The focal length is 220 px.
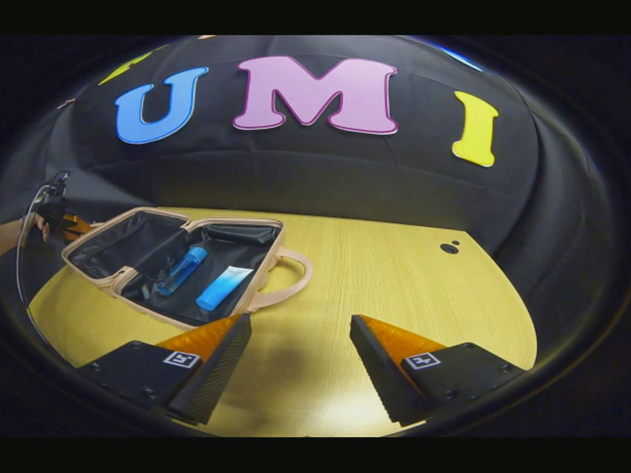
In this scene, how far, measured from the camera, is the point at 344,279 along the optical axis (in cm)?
37.3

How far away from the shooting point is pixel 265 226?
418mm

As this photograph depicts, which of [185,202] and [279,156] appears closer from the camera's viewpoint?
[279,156]

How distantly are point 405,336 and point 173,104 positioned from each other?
646 millimetres

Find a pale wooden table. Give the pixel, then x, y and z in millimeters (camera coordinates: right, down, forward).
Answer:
[375, 276], at (117, 86, 384)

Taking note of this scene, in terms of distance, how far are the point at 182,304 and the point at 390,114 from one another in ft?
1.95

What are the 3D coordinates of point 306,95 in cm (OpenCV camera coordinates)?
(-1.0, -34.5, 35.2)

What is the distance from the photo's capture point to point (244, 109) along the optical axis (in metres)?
0.37

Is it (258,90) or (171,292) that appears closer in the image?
(171,292)

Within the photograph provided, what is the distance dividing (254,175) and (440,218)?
0.55 m

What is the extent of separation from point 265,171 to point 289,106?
194 mm

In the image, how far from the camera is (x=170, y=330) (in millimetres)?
228

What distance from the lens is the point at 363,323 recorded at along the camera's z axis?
0.13 meters

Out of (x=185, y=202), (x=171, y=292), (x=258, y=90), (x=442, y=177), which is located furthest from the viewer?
(x=185, y=202)

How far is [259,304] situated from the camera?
26.1 centimetres

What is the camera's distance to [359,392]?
0.596ft

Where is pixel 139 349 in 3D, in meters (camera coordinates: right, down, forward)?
(-0.083, 0.062, 0.058)

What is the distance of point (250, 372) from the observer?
198 mm
